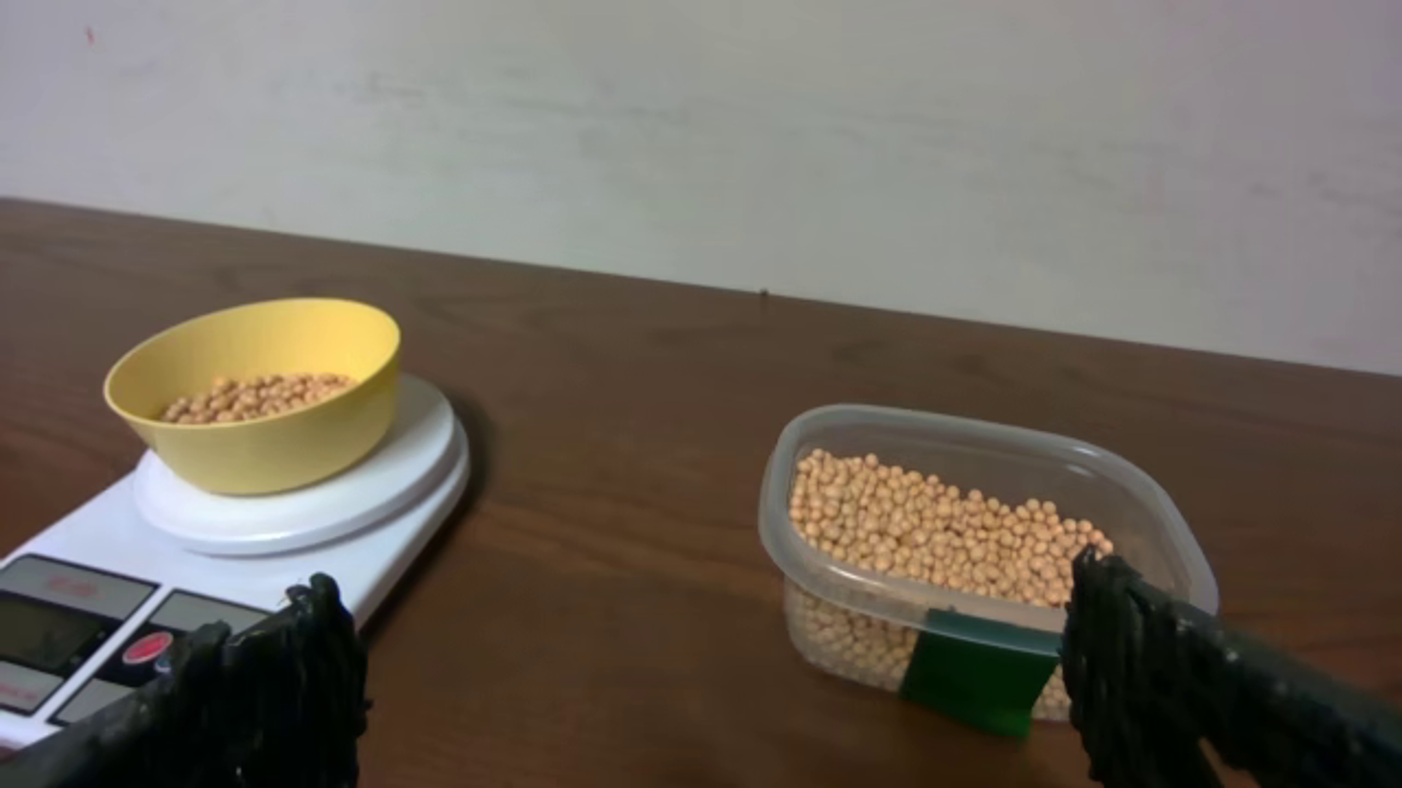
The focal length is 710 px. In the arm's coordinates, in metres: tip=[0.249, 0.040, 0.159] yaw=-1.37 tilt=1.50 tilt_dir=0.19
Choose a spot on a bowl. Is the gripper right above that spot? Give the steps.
Bowl: pixel (294, 335)
Going straight down, the gripper lands: below the picture
Offset right in the picture ≈ -0.203 m
Offset up in the picture ≈ 0.266 m
Picture right, in the arm's axes = (cos(yaw), sin(yaw)) = (cos(-1.37), sin(-1.37)) = (0.199, -0.980)
Picture up, in the arm's axes = (-sin(yaw), cos(yaw)) = (0.980, 0.199)
Move = offset right * picture right + offset up * picture up = -0.203 * (0.199, -0.980) + 0.266 * (0.980, 0.199) = (0.220, 0.252) m
Goal = tip + move = (0.249, 0.040) + (0.220, 0.252) = (0.469, 0.292) m
Length of the move = sqrt(0.220^2 + 0.252^2) = 0.335 m
Lined up (within 0.02 m)? 0.335 >= 0.02, so no
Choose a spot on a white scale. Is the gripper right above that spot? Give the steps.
White scale: pixel (167, 559)
Going straight down, the gripper lands: below the picture
Offset right in the picture ≈ -0.214 m
Offset up in the picture ≈ 0.157 m
Picture right, in the arm's axes = (cos(yaw), sin(yaw)) = (cos(-1.37), sin(-1.37)) = (0.199, -0.980)
Picture up, in the arm's axes = (-sin(yaw), cos(yaw)) = (0.980, 0.199)
Move = offset right * picture right + offset up * picture up = -0.214 * (0.199, -0.980) + 0.157 * (0.980, 0.199) = (0.111, 0.241) m
Goal = tip + move = (0.249, 0.040) + (0.111, 0.241) = (0.360, 0.281) m
Length of the move = sqrt(0.111^2 + 0.241^2) = 0.265 m
Lined up (within 0.02 m)? 0.265 >= 0.02, so no
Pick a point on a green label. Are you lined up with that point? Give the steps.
Green label: pixel (980, 668)
Going straight down, the gripper lands: below the picture
Offset right in the picture ≈ 0.106 m
Offset up in the picture ≈ 0.106 m
Picture right, in the arm's axes = (cos(yaw), sin(yaw)) = (cos(-1.37), sin(-1.37)) = (0.199, -0.980)
Picture up, in the arm's axes = (-sin(yaw), cos(yaw)) = (0.980, 0.199)
Move = offset right * picture right + offset up * picture up = 0.106 * (0.199, -0.980) + 0.106 * (0.980, 0.199) = (0.125, -0.083) m
Goal = tip + move = (0.249, 0.040) + (0.125, -0.083) = (0.374, -0.043) m
Length of the move = sqrt(0.125^2 + (-0.083)^2) = 0.150 m
Lined up (within 0.02 m)? 0.150 >= 0.02, so no
